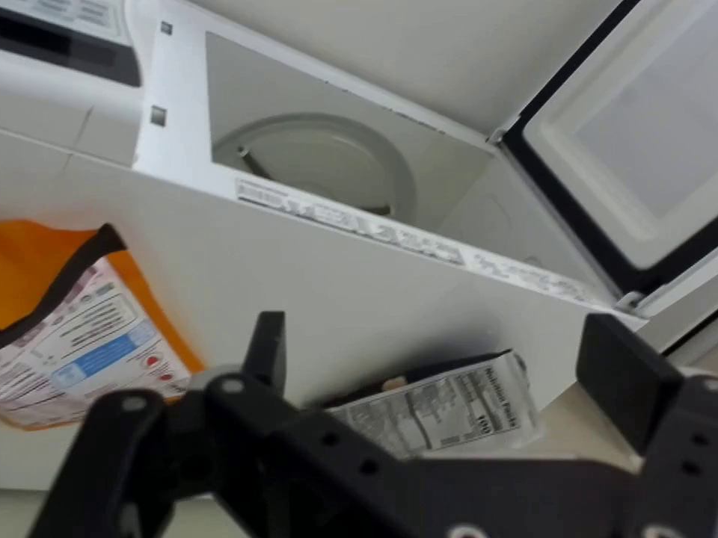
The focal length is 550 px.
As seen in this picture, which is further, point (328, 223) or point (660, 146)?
point (660, 146)

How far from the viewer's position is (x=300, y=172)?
23.49 inches

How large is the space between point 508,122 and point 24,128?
537 mm

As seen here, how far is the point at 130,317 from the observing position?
0.32 meters

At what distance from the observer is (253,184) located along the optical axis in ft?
1.06

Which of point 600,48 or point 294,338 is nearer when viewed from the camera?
point 294,338

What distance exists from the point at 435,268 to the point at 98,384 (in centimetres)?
23.0

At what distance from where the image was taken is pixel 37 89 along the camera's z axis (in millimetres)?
241

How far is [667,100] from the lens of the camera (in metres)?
0.52

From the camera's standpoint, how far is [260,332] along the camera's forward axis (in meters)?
0.14

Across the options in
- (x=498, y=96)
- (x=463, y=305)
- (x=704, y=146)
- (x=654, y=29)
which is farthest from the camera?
(x=498, y=96)

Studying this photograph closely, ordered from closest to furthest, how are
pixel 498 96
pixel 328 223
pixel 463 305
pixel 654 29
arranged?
pixel 328 223 → pixel 463 305 → pixel 654 29 → pixel 498 96

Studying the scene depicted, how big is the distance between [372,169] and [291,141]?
0.10 m

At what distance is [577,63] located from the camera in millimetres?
606

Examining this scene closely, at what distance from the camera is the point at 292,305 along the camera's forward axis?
1.203 ft

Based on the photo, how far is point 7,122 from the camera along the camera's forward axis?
0.24 m

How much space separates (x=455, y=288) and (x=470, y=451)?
123 millimetres

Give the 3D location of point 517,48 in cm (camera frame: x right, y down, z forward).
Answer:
(17.3, -24.1, 61.2)

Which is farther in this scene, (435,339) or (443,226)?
(443,226)

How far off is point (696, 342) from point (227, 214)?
2.611 ft

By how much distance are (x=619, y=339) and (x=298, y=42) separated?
0.50 metres

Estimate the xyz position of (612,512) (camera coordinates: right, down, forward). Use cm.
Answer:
(3.8, 3.7, 8.5)

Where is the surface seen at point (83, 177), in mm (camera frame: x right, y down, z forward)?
(-139, -46, 270)
